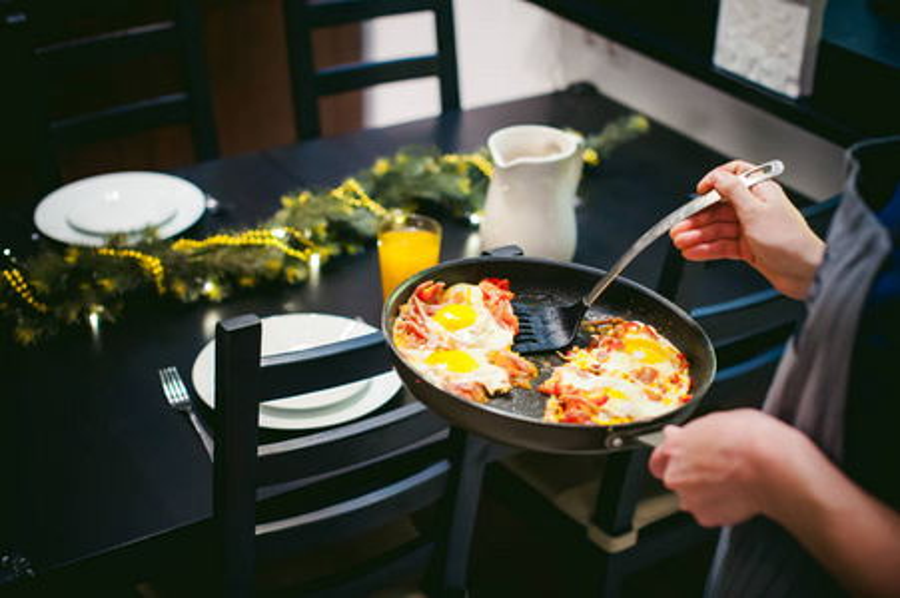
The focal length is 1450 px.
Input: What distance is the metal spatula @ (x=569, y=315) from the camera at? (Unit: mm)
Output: roughly 1413 mm
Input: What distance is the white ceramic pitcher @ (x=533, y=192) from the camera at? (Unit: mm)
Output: roughly 1850 mm
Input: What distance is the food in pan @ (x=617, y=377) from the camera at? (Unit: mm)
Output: roughly 1353 mm
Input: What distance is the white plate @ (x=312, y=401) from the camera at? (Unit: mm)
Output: roughly 1689 mm
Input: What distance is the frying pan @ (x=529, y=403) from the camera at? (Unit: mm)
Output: roughly 1351 mm
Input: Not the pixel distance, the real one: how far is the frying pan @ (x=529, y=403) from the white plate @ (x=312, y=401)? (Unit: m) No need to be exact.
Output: roughly 0.41 m
